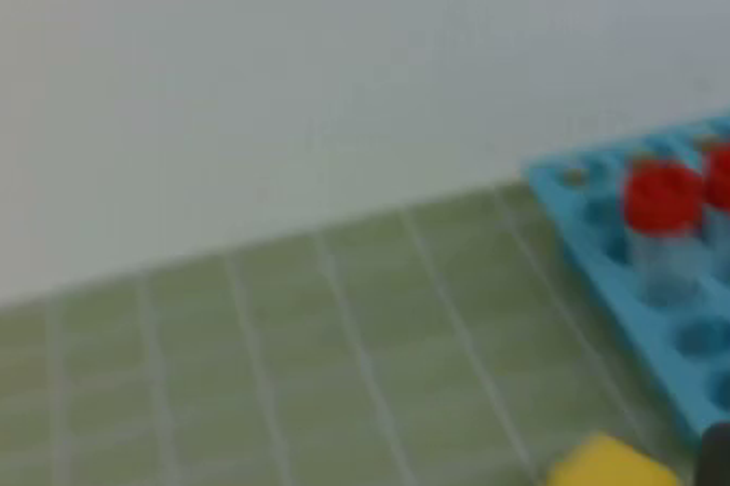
Verify: width of the red cap @ (659, 191) > 6.8 centimetres?

No

What is the depth value of the red cap @ (659, 191) (cm)?

About 50.9 centimetres

